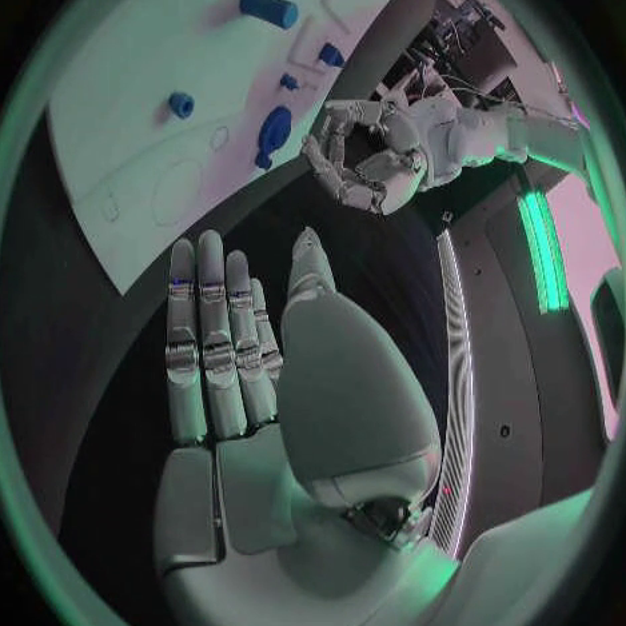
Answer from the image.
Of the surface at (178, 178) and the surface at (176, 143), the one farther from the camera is the surface at (178, 178).
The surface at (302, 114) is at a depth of 23.3 centimeters.
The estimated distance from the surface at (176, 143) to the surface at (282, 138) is 16.1 centimeters.
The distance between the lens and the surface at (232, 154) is 17.3 centimeters.
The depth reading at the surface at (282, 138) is 21.2 centimeters.
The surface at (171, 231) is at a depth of 15.8 centimeters.
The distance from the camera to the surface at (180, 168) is 11.9 centimeters.
